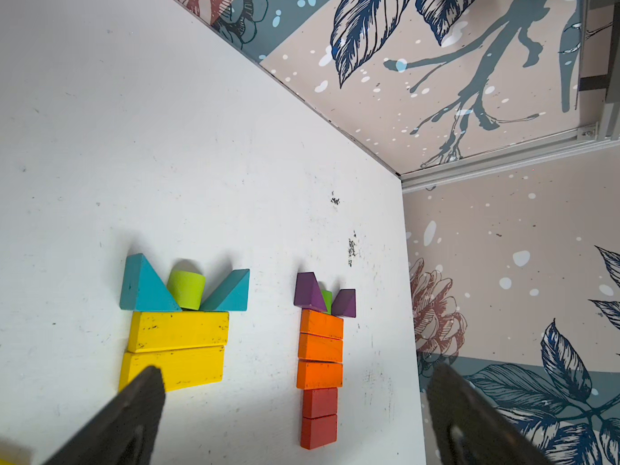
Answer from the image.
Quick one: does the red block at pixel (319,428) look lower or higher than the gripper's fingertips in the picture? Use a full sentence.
The red block at pixel (319,428) is lower in the picture.
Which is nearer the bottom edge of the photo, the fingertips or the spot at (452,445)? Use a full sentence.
The spot at (452,445) is closer to the bottom edge than the fingertips.
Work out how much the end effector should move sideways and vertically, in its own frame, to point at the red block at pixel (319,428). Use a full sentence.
It's 3.1 centimeters right and 32.4 centimeters down in the gripper's frame.
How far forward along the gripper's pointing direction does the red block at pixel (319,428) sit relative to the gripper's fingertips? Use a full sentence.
In the gripper's forward direction, the gap from the tips to the red block at pixel (319,428) measures 16.3 centimeters.
